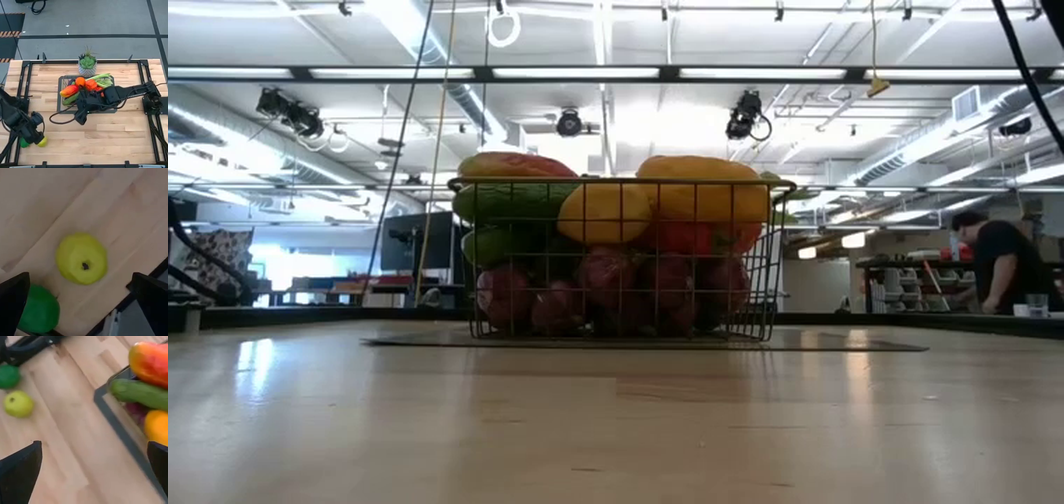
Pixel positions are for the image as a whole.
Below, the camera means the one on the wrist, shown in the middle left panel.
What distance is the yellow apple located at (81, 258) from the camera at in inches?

7.5

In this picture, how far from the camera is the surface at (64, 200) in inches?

8.7

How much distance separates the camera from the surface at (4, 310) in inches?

2.7

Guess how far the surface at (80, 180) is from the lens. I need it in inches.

8.7

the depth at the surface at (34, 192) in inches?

8.2

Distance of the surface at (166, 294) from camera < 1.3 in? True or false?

false

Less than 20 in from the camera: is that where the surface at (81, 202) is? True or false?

true

